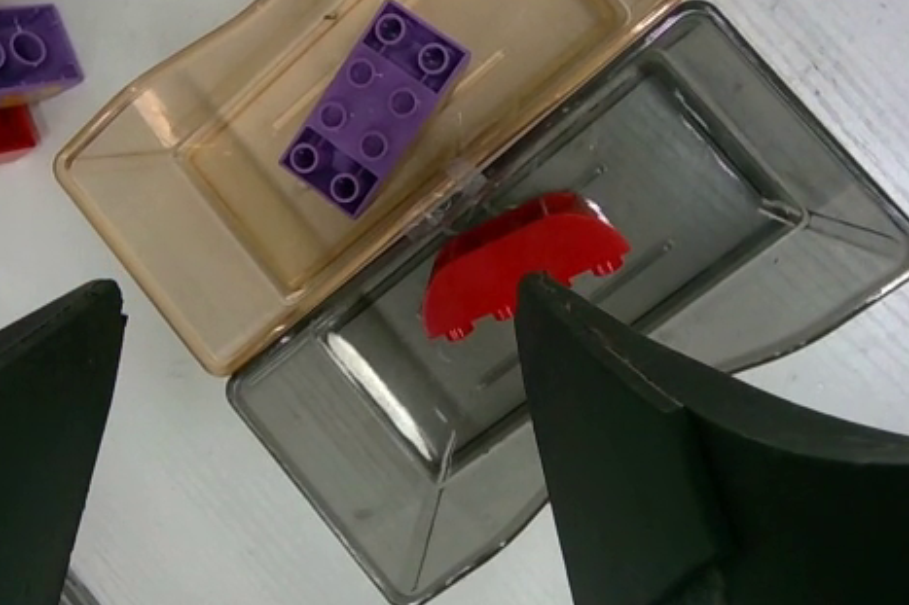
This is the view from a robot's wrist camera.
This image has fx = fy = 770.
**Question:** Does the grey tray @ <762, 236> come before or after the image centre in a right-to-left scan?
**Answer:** Before.

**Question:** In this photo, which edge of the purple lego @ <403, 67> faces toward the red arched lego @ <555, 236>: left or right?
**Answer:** Right.

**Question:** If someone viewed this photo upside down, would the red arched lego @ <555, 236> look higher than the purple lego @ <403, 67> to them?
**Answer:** Yes.

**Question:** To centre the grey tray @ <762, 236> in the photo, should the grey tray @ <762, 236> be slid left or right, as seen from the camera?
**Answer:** Left.

